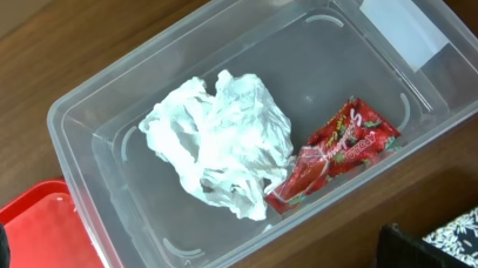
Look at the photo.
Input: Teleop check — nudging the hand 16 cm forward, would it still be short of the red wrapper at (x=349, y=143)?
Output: Yes.
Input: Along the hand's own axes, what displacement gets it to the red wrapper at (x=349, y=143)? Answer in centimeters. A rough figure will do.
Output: 15 to the right, 11 down, 24 forward
